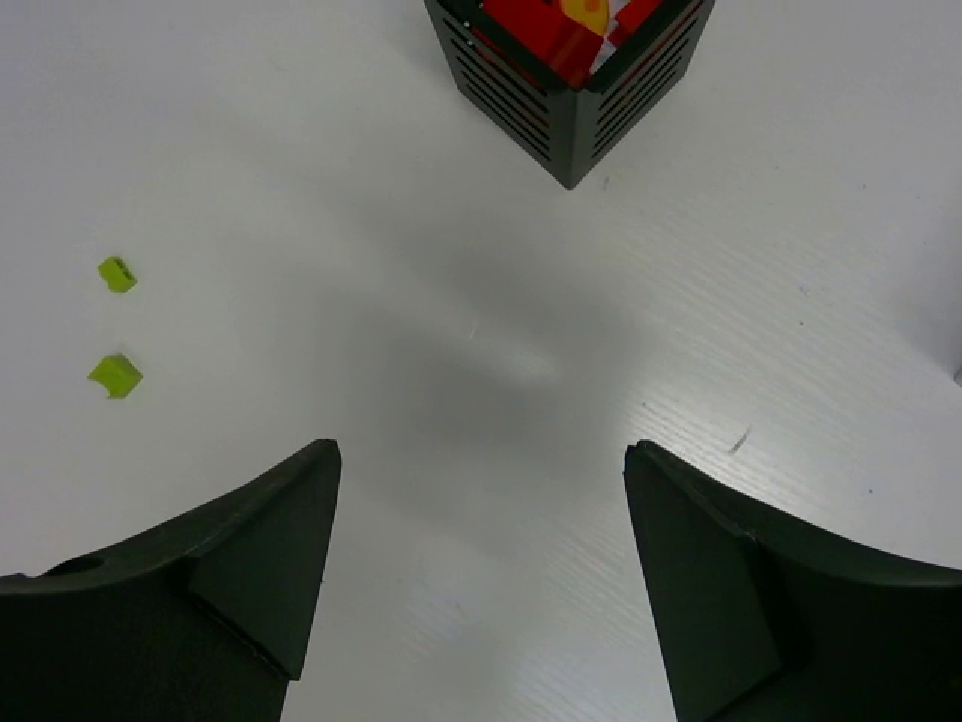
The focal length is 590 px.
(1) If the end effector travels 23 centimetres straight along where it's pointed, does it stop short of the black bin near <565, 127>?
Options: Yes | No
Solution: No
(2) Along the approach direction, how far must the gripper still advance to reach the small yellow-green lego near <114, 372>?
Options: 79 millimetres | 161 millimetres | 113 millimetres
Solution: 113 millimetres
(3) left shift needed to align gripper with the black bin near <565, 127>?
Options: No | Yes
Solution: No
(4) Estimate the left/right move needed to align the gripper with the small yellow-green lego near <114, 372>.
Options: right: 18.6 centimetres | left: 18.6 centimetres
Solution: left: 18.6 centimetres
